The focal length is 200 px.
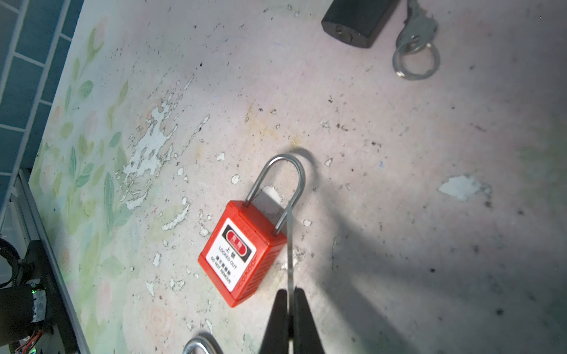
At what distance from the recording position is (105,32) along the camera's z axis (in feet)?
0.91

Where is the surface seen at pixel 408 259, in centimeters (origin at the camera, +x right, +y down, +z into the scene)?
(5.7, 3.3, 9.5)

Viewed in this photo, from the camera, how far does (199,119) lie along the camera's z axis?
0.17 meters

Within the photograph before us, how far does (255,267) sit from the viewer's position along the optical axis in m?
0.11

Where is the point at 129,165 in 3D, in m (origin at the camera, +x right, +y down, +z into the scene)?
(-0.173, -0.020, 0.217)

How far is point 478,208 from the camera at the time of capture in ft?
0.28

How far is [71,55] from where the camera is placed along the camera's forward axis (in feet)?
1.09

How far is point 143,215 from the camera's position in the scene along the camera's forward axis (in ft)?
0.65

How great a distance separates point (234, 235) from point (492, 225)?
0.401ft

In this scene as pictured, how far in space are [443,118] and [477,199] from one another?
0.04 meters

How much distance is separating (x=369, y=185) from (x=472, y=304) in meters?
0.06

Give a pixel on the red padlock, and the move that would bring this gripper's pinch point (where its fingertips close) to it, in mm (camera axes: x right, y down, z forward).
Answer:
[242, 254], offset (-25, -13, 20)

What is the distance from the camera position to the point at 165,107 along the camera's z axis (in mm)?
197

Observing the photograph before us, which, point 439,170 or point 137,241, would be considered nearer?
point 439,170

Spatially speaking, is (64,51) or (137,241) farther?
(64,51)

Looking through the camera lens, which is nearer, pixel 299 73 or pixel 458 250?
pixel 458 250

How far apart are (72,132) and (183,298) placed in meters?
0.32

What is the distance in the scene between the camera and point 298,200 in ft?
0.40

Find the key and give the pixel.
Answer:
[290, 245]
